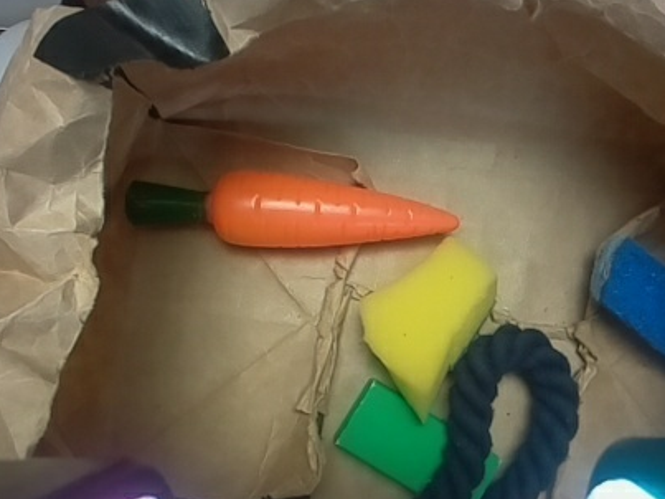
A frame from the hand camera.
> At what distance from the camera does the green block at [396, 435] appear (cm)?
20.5 cm
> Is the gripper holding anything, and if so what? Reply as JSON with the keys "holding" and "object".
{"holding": false, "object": null}
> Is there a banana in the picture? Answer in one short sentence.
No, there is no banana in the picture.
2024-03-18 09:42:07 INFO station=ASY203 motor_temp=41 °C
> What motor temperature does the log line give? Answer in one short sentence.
The motor temperature is 41 °C.
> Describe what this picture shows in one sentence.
A toy carrot, a yellow foam piece, a green block, a dark rope loop and a blue object lie on crumpled brown paper.
